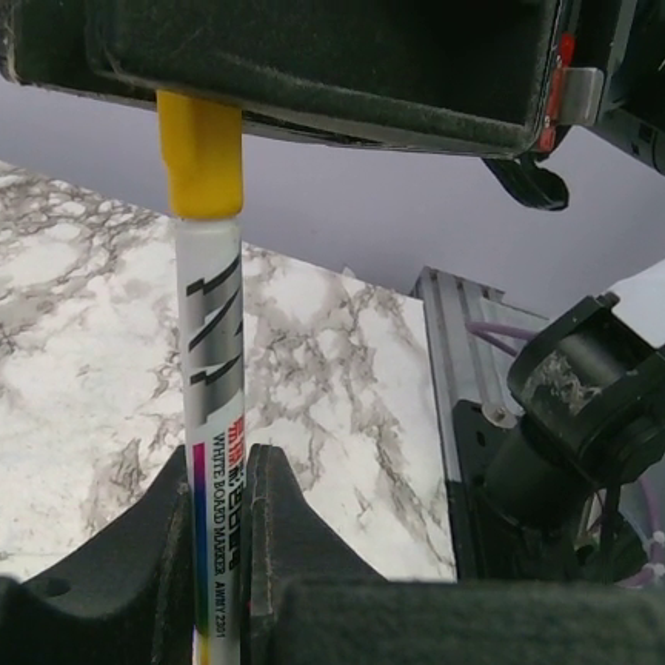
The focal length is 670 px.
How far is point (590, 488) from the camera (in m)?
0.407
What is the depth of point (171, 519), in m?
0.098
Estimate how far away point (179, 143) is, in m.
0.091
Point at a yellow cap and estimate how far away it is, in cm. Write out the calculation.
Pixel: (197, 122)
Edges: (163, 156), (240, 154)
Apparent size = sqrt((240 - 163)**2 + (156 - 154)**2) = 77 px
Real size ~ 1.1 cm
Distance from the camera = focal length * real size / apparent size = 670 * 1.1 / 77 = 9.6 cm
